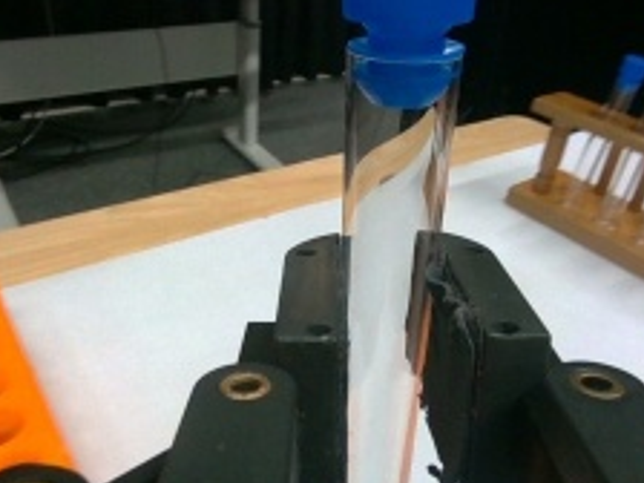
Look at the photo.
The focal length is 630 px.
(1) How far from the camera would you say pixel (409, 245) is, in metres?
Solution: 0.075 m
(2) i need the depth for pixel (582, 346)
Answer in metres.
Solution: 0.350 m
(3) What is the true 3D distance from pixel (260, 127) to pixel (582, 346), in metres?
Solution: 1.918 m
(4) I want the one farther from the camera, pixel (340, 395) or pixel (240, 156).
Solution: pixel (240, 156)
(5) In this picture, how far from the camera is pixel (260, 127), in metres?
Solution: 2.179 m
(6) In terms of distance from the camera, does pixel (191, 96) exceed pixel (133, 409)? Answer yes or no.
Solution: yes
